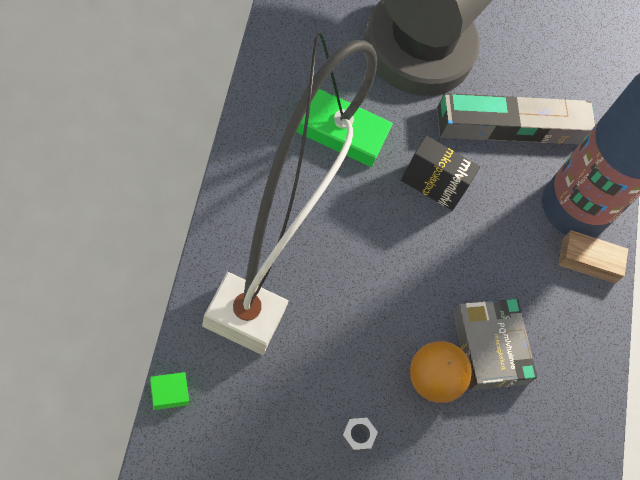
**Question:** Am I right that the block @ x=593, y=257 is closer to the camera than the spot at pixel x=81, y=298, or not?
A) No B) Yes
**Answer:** B) Yes

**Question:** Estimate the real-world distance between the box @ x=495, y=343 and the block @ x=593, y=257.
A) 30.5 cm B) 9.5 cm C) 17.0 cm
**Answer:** C) 17.0 cm

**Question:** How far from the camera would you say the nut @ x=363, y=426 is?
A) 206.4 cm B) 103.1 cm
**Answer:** B) 103.1 cm

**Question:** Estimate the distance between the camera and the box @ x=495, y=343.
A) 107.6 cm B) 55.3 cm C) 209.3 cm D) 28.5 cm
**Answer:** A) 107.6 cm

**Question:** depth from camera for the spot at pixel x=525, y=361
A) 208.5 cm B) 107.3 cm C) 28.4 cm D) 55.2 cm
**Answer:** B) 107.3 cm

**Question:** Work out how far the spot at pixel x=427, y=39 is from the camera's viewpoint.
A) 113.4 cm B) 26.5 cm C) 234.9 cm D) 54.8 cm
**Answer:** A) 113.4 cm

